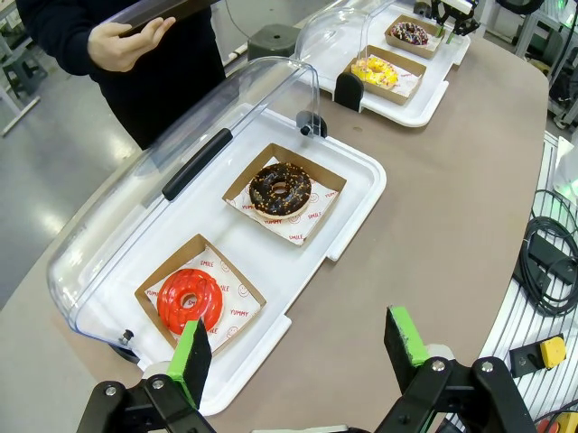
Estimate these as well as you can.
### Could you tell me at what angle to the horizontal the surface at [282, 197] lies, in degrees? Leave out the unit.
1

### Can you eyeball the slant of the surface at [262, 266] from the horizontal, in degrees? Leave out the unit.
1

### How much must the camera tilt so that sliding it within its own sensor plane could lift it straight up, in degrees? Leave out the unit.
62

